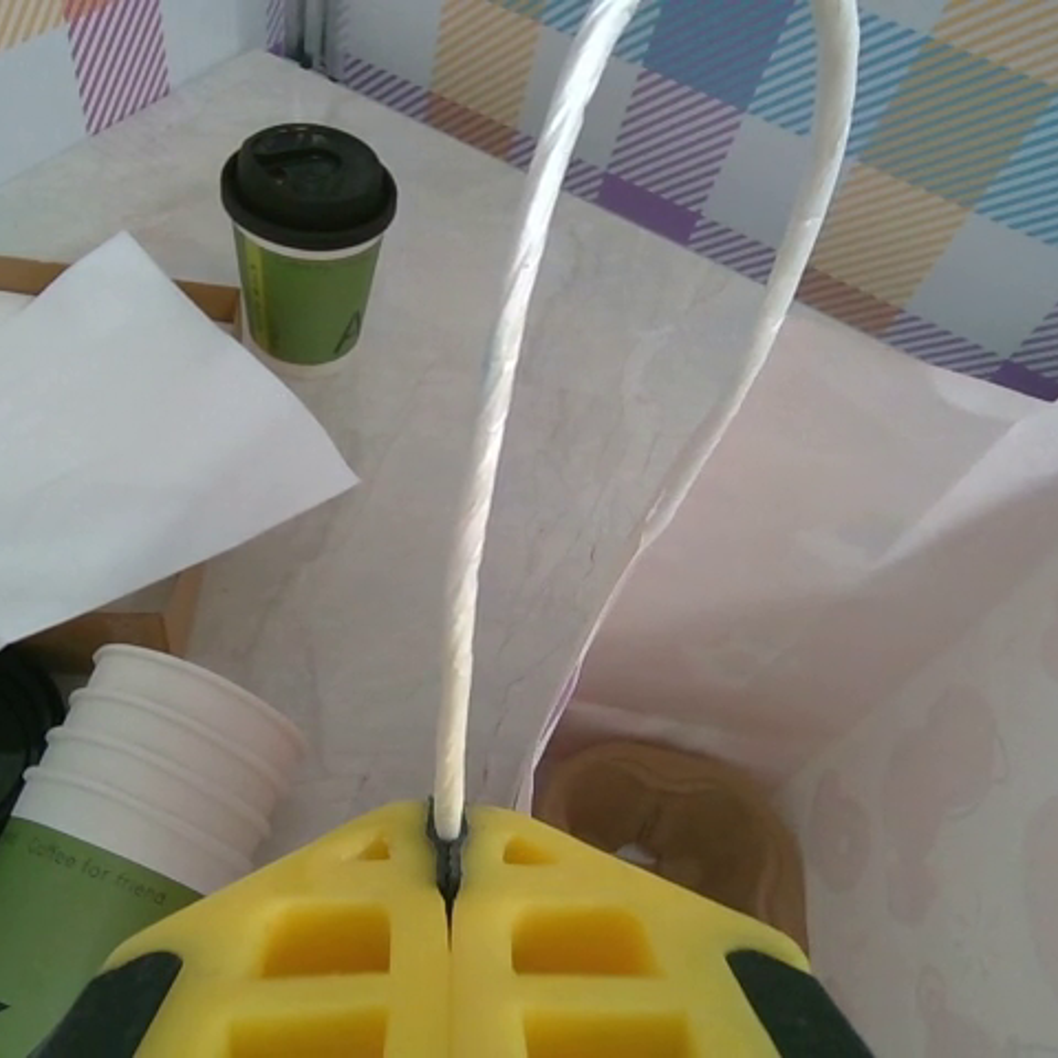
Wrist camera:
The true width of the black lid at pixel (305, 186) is 9 centimeters.
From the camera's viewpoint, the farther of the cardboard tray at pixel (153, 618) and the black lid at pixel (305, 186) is the black lid.
